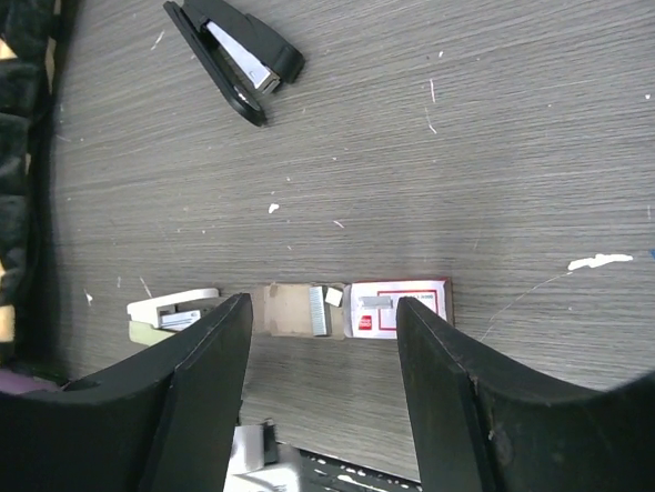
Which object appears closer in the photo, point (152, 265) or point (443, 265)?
point (443, 265)

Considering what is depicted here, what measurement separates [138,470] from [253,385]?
31.6 cm

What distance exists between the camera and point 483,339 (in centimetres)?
27.2

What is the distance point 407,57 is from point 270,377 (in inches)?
10.50

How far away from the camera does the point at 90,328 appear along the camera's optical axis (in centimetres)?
49.3

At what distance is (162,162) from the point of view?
0.440 m

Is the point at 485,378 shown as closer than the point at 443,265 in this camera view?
Yes

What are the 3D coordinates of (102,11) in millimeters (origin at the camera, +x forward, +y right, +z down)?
(508, -261, -272)

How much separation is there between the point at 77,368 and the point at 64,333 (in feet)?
0.153

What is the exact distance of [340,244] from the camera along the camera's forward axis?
329 mm

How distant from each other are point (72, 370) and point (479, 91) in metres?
0.521

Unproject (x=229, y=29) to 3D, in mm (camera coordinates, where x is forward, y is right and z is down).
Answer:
(364, -82, -180)

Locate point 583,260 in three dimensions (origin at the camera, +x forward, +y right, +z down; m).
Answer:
(0.246, 0.146, 0.008)

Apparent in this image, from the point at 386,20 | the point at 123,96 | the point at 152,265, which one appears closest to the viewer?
the point at 386,20

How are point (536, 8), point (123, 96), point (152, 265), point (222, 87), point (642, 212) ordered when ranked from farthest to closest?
point (123, 96) > point (152, 265) > point (222, 87) > point (536, 8) > point (642, 212)

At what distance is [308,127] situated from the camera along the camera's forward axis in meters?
0.349

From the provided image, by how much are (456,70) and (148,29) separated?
345 mm

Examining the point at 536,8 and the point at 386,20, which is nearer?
the point at 536,8

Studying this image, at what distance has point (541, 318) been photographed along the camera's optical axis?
10.07 inches

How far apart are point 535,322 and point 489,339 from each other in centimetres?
2.9

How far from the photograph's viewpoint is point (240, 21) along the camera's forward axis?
1.175 ft

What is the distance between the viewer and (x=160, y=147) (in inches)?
17.45

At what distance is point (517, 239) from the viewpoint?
0.868 ft
